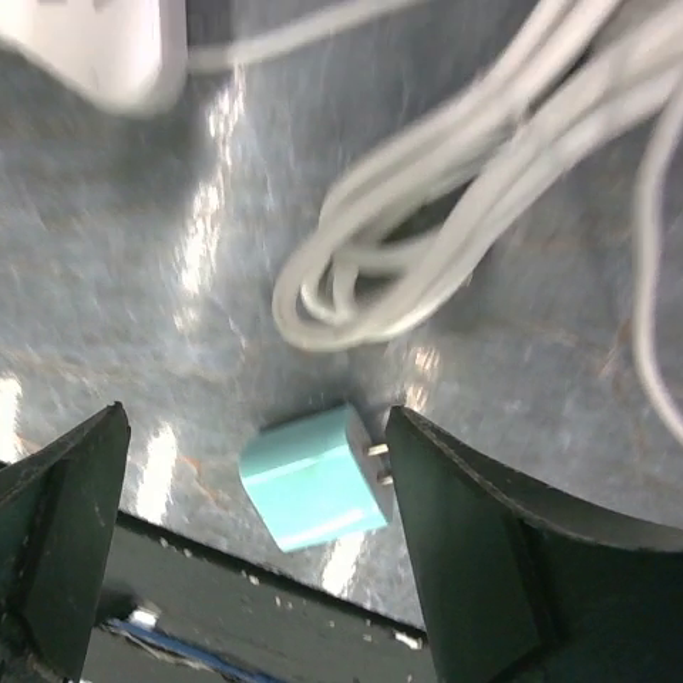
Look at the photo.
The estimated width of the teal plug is 1.9 inches.
